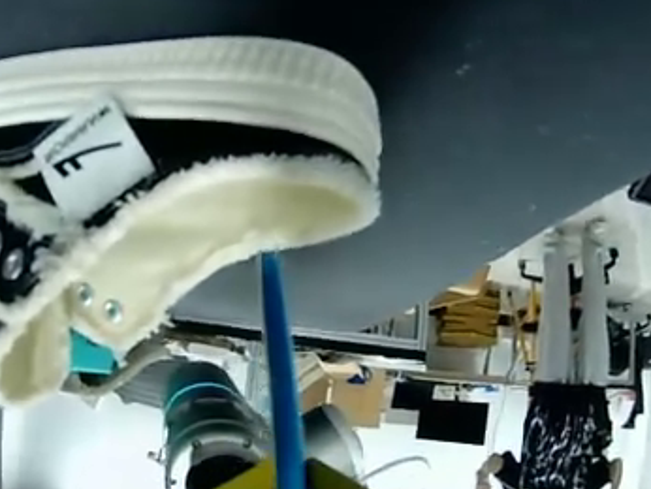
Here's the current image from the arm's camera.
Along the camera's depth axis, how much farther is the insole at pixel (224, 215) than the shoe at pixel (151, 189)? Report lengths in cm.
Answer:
6.3
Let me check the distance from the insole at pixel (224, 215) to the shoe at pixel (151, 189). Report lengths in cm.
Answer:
6.4
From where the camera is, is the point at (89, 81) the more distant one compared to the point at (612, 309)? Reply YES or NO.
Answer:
NO
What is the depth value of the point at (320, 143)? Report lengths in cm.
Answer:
12.3
